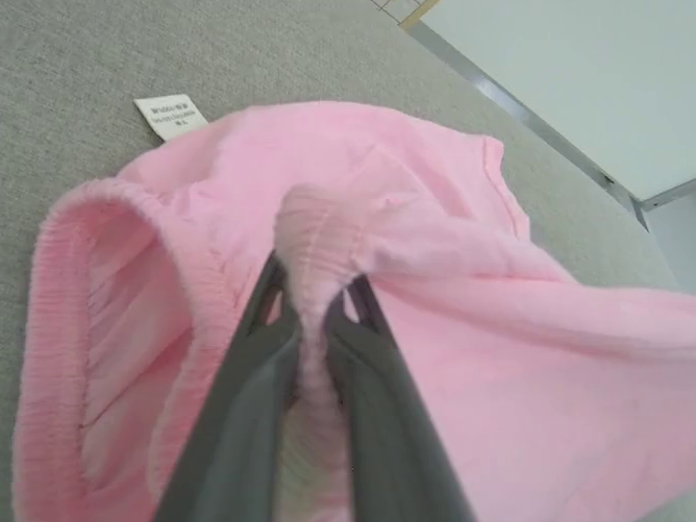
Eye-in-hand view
> What distance separates the spot at pixel x=665, y=90 from the camera? A rough figure will do.
The camera is separated from the spot at pixel x=665, y=90 by 1.3 m.
> In this picture, how far from the camera is the spot at pixel x=586, y=125? A rough figure will do.
The range from the camera to the spot at pixel x=586, y=125 is 1.4 m.
> Camera-to-spot at pixel x=622, y=82 range? A rough figure will do.
In this image, the depth of the spot at pixel x=622, y=82 is roughly 1.3 m.
> I'd like the distance from the camera to the spot at pixel x=655, y=20. A rough figure will do.
Seen from the camera, the spot at pixel x=655, y=20 lies at a depth of 1.1 m.
> The gathered elastic waistband at x=53, y=324 nearer to the lens than the spot at pixel x=614, y=81?
yes
